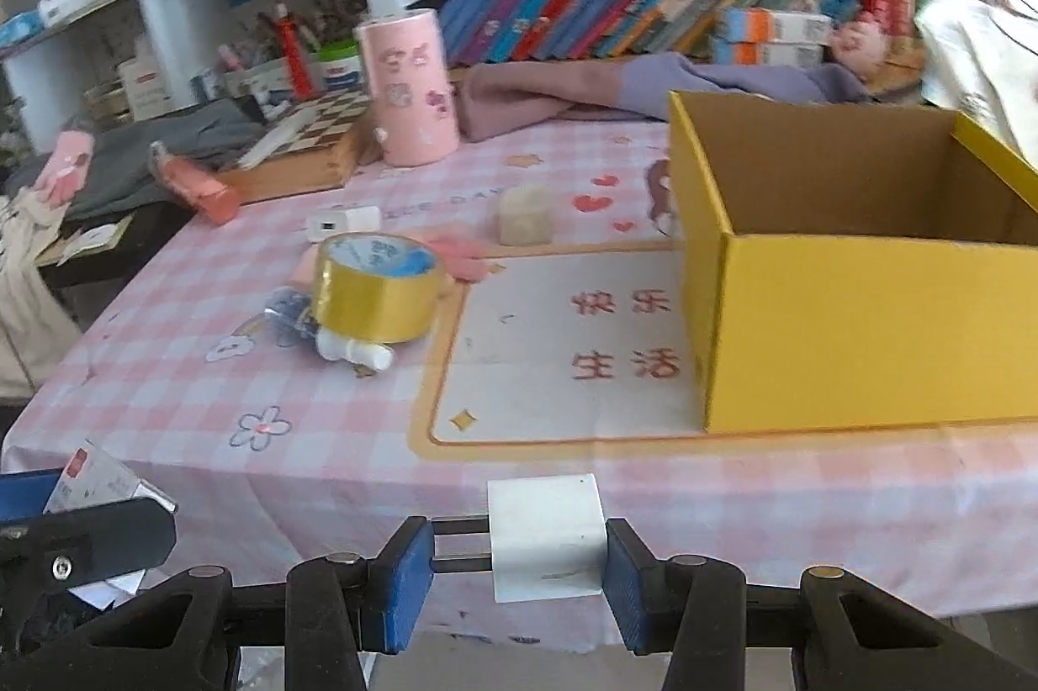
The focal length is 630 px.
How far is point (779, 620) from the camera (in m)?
0.08
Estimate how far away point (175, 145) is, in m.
0.63
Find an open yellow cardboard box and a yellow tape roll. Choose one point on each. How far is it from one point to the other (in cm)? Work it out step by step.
Open yellow cardboard box: at (881, 315), depth ≈ 24.6 cm
Yellow tape roll: at (374, 289), depth ≈ 35.0 cm
Offset across the image ≈ 24.4 cm
Depth offset = 35.0 - 24.6 = 10.4 cm
Straight-line distance = √(offset across the image² + depth offset²) = √(24.4² + 10.4²) = 26.5 cm
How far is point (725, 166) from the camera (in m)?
0.41
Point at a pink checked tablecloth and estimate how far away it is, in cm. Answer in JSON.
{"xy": [214, 368], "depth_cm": 40.6}
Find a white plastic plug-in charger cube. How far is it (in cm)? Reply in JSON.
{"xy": [544, 547], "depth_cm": 12.5}
